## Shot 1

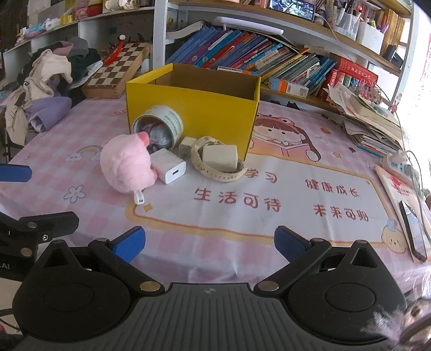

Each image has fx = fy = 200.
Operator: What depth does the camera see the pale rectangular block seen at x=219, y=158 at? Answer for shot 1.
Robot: 30.6 centimeters
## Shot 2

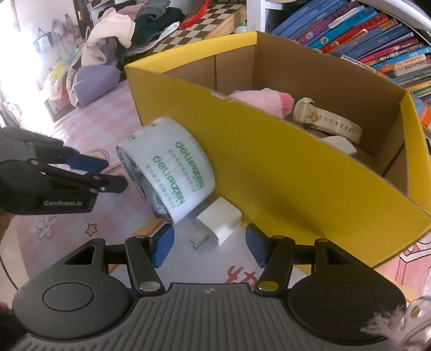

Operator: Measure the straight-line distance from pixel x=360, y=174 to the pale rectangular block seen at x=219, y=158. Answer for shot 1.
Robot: 37.2 centimeters
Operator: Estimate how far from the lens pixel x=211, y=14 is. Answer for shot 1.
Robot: 65.9 centimeters
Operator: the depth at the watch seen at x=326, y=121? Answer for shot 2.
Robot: 19.4 centimeters
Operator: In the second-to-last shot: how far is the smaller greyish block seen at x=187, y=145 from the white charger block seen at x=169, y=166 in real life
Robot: 6.6 centimeters
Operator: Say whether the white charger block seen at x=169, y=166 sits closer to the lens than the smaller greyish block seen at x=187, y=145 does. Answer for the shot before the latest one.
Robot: yes
